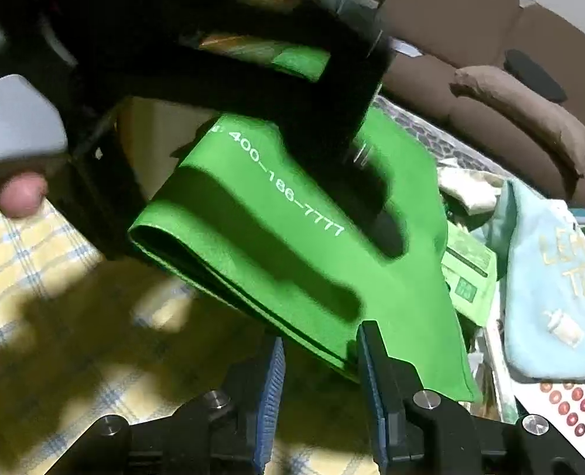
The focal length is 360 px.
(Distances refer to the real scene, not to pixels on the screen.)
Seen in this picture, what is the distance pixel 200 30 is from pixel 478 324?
240 millimetres

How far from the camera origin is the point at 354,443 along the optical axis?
200mm

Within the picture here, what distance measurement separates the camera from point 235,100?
91 millimetres

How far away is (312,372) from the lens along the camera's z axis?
0.229 meters

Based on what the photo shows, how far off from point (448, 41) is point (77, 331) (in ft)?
5.533

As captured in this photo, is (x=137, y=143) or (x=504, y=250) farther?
(x=504, y=250)

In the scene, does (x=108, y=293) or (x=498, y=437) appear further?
(x=108, y=293)

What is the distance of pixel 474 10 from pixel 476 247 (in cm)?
157.6

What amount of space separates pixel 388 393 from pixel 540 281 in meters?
0.215

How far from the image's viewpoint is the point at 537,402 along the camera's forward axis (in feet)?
0.648

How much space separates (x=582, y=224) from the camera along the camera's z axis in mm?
305

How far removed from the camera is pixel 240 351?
229mm

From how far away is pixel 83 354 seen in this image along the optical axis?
19.4 cm

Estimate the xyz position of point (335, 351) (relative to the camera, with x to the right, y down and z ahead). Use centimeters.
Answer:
(1.7, 4.7, 14.2)

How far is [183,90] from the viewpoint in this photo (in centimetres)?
8.9

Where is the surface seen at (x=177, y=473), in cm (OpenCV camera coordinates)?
(-2.4, 4.7, 5.8)

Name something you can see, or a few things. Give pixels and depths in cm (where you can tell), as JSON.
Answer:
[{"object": "bag", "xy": [306, 270]}, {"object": "green packet", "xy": [471, 276], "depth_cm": 24.1}, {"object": "light blue towel", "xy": [564, 293], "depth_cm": 21.8}, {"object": "brown sofa", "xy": [535, 82], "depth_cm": 92.4}]

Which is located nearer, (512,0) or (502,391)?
(502,391)
